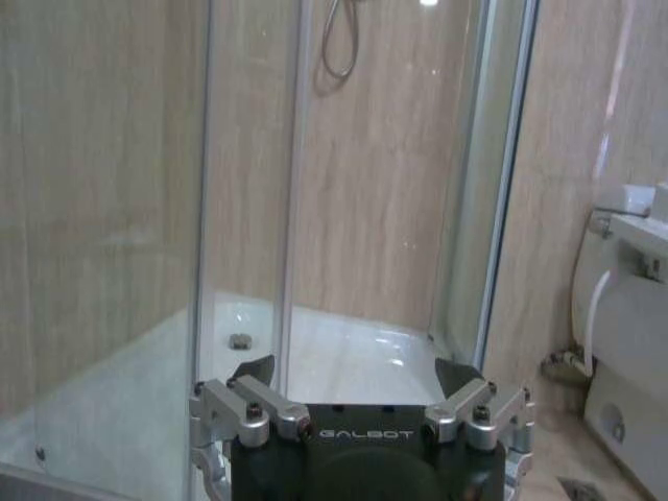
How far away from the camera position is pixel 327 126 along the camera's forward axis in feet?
3.769

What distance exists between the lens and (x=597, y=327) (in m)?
0.978

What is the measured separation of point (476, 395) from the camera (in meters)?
0.148

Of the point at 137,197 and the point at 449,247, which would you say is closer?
the point at 137,197

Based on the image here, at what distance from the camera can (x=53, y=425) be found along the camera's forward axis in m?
0.452

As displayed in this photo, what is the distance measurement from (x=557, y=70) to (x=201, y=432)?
1.290 m

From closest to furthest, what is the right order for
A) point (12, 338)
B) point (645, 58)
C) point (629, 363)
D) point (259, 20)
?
point (259, 20)
point (12, 338)
point (629, 363)
point (645, 58)

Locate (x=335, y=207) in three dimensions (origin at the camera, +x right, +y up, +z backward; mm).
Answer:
(-25, 122, -1170)

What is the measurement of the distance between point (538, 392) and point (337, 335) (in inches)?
27.15

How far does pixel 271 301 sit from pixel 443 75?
939mm

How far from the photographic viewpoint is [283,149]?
404mm

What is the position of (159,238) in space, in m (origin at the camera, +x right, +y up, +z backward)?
(-0.218, 0.014, -0.400)

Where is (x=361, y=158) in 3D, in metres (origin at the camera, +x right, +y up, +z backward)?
(0.064, 0.244, -1.151)

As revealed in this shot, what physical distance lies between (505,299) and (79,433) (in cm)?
116.2

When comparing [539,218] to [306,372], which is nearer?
[306,372]

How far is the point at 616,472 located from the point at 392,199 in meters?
0.863

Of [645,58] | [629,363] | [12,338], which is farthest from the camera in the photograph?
[645,58]

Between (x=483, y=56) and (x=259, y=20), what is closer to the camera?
(x=259, y=20)

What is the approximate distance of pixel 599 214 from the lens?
41.33 inches

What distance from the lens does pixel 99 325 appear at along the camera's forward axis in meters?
0.424

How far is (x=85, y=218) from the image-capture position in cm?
40.9

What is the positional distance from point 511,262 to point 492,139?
17.69 inches

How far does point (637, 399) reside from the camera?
36.72 inches
